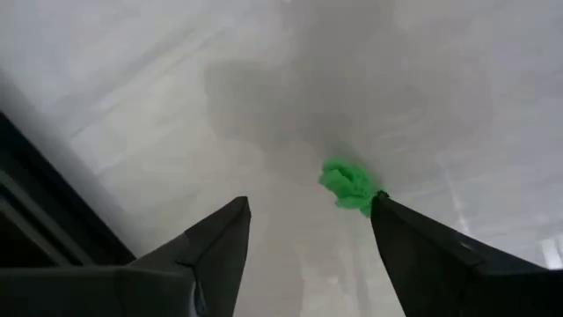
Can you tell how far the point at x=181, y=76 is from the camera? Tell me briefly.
The distance from the camera to the point at x=181, y=76 is 109 mm.
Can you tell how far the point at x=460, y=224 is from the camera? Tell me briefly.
The distance from the camera to the point at x=460, y=224 is 127 mm.
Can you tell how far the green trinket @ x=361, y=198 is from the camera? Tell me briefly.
The distance from the camera to the green trinket @ x=361, y=198 is 121 mm.
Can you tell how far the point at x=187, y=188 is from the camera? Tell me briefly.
The distance from the camera to the point at x=187, y=188 is 128 mm.
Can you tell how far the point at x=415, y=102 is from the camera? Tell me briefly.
The distance from the camera to the point at x=415, y=102 is 108 mm.
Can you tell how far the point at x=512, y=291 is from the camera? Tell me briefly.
The distance from the camera to the point at x=512, y=291 is 48 mm.
